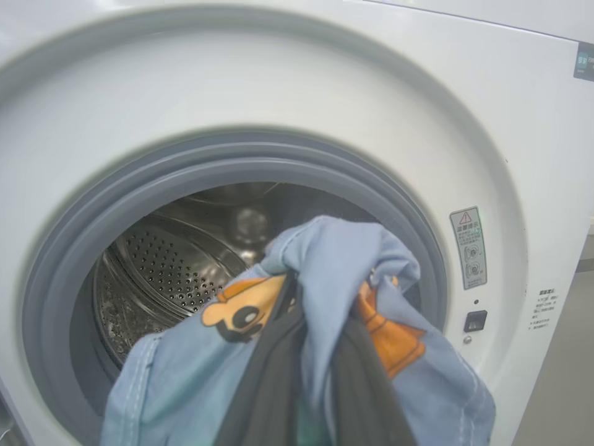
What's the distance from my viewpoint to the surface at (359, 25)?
16 cm
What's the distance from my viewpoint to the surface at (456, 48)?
18 cm
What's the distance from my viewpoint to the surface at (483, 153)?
21 cm
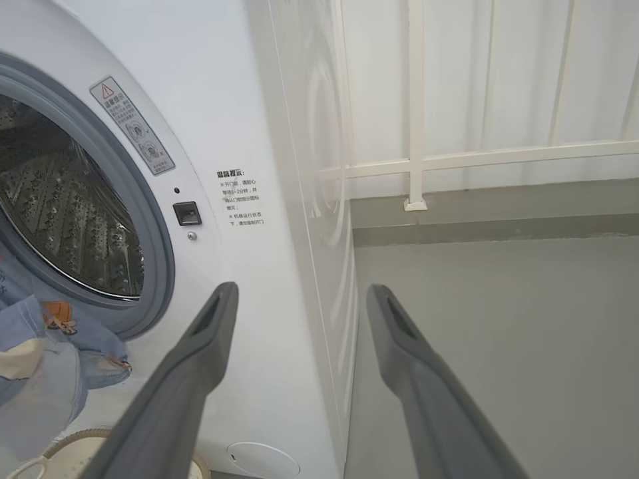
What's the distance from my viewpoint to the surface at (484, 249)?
100 cm
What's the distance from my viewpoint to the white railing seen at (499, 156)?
95 cm
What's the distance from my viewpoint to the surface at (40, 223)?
53 cm
